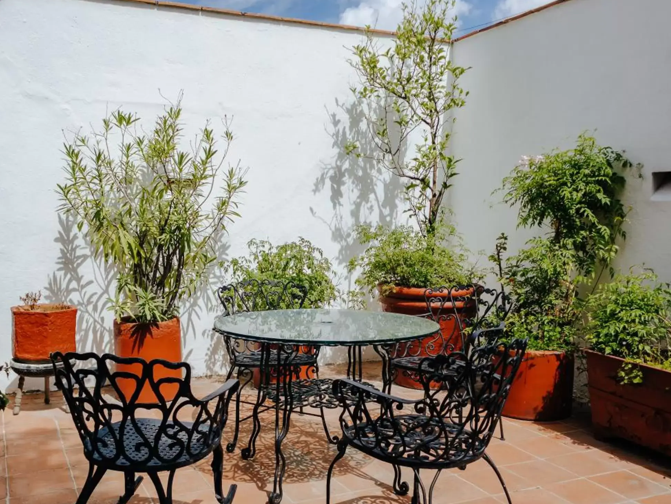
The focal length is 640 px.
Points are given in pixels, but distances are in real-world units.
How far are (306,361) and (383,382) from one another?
1.60 feet

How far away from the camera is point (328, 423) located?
169 inches

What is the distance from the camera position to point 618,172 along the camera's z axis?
15.2 ft

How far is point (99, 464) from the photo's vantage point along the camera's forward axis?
7.49 feet

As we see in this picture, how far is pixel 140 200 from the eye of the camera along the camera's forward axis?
485 centimetres

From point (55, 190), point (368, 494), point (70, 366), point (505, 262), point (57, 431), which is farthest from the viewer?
point (505, 262)

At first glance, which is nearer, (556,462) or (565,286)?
(556,462)

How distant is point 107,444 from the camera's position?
2443 mm

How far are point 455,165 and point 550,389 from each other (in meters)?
2.59

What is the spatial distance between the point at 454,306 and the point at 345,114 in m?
2.15

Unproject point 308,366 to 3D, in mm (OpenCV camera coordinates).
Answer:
(-177, 745, 4130)

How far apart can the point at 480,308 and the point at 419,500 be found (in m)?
3.41

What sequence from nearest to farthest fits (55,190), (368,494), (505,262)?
1. (368,494)
2. (55,190)
3. (505,262)

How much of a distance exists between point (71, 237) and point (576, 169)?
12.6ft

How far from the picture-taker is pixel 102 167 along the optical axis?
4.95m

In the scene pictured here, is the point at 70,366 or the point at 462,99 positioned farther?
the point at 462,99

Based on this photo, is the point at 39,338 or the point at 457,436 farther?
the point at 39,338

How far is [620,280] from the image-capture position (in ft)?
14.4

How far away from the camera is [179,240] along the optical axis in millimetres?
4882

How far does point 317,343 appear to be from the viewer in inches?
112

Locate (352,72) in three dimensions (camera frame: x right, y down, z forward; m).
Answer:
(0.16, -1.66, 6.00)

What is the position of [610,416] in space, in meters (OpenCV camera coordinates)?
(1.71, 1.02, 3.96)

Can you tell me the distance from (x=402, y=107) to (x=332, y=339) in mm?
3680
